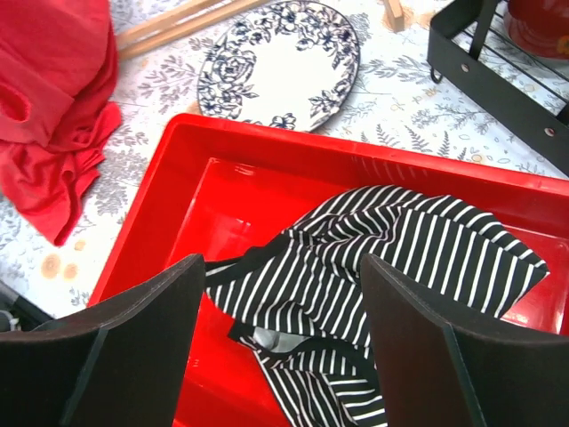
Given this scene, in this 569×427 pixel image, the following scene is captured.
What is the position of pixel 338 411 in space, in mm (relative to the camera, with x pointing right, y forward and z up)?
(46, 301, -169)

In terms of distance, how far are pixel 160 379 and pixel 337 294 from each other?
0.204m

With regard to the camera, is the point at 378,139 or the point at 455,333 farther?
the point at 378,139

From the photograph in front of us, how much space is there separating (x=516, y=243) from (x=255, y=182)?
27.5 cm

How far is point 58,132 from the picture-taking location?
0.490m

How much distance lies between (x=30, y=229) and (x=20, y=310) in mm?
121

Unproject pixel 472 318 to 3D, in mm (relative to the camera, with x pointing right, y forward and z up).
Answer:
(43, 79, -23)

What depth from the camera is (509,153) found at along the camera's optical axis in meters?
0.347

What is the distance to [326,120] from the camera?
0.397 m

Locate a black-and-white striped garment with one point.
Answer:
(385, 255)

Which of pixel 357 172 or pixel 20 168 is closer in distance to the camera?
pixel 357 172

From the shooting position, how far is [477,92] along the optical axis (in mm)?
339

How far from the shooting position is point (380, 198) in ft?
1.084

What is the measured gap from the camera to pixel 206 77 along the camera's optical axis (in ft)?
1.565

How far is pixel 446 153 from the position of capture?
36.7cm

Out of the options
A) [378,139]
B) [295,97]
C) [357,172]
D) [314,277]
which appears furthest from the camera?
[295,97]

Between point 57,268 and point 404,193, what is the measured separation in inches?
18.65

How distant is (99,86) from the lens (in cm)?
52.1
